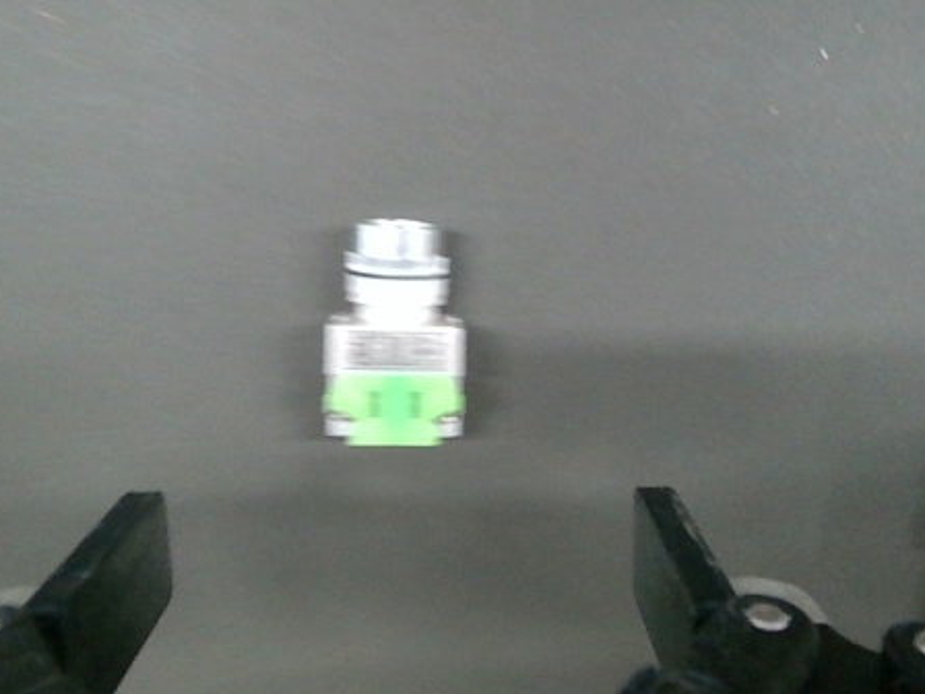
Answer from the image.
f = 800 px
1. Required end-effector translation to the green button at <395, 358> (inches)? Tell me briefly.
Approximately 0.3 in left, 0.9 in up and 2.7 in forward.
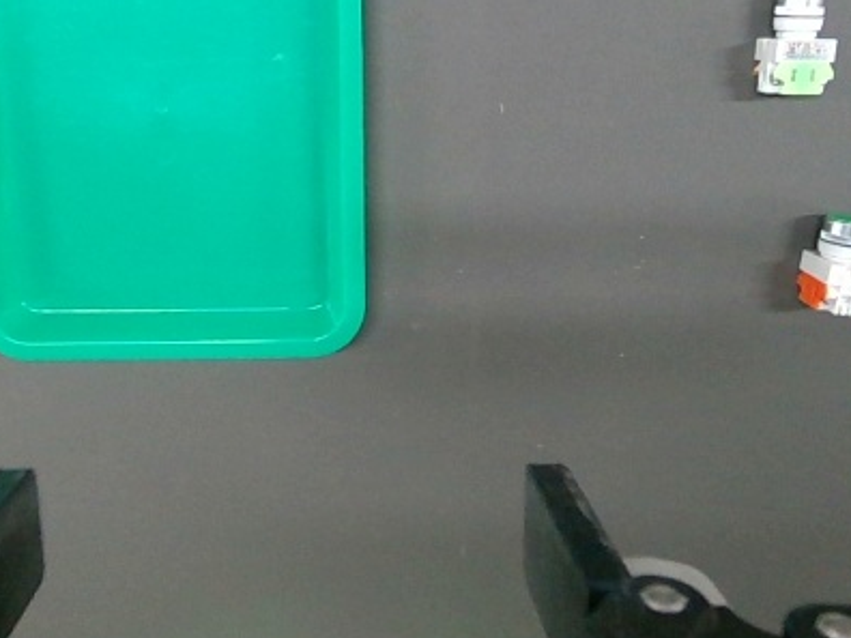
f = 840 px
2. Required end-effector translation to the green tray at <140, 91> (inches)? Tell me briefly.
Approximately 4.7 in left, 4.1 in up and 15.6 in forward.
